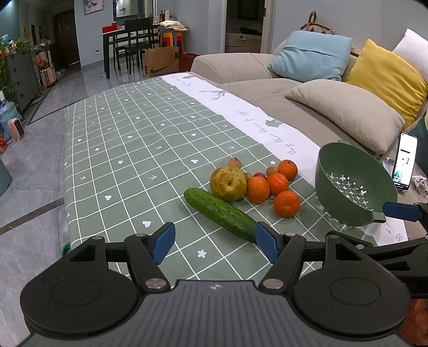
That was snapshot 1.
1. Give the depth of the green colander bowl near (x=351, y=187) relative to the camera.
15.4 inches.
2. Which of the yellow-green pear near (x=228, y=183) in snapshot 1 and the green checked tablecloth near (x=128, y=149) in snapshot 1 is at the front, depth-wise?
The yellow-green pear.
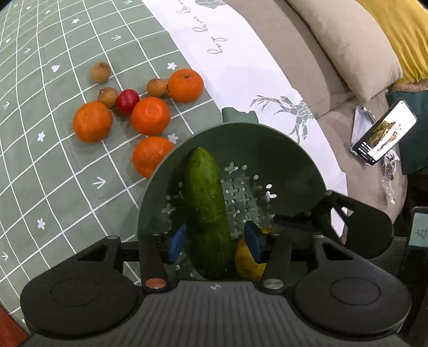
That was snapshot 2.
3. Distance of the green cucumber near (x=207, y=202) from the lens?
7.1 inches.
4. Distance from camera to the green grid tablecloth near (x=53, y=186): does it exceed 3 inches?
Yes.
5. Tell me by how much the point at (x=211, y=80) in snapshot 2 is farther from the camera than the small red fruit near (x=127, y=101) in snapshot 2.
2.3 inches.
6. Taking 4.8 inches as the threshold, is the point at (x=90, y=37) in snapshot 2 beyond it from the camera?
Yes.
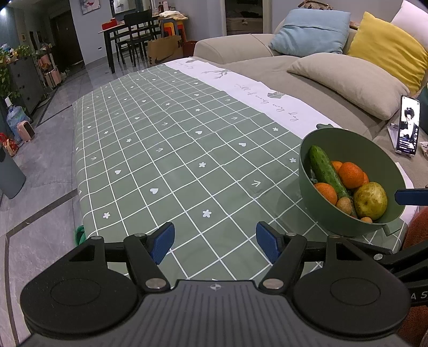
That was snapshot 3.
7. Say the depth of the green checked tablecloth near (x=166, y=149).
16.1 inches.
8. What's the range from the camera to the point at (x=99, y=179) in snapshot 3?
14.4 inches.
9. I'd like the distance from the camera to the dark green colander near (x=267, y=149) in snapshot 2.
7.9 inches.
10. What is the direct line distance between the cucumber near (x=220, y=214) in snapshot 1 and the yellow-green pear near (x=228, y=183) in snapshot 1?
2.0 inches.
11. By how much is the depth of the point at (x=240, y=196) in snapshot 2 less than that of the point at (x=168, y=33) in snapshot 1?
76.6 inches.
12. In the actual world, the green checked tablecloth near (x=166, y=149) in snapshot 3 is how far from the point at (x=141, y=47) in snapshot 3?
128.7 inches.
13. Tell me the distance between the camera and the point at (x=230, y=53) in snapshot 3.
34.8 inches.
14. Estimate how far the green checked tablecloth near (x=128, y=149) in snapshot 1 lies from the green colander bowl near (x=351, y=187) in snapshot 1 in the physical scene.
21.5 inches.
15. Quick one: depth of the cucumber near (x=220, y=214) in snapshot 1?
11.8 inches.
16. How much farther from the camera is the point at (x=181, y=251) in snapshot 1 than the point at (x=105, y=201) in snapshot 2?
3.4 inches.
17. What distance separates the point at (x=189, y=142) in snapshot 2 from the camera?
6.2 inches.
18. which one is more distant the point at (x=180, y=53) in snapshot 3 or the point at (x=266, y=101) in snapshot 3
The point at (x=180, y=53) in snapshot 3.
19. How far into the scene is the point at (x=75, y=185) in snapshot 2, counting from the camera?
7.3 inches.
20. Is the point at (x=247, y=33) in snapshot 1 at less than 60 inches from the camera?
No.
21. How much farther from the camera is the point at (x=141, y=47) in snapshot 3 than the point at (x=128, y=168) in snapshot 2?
95.3 inches.
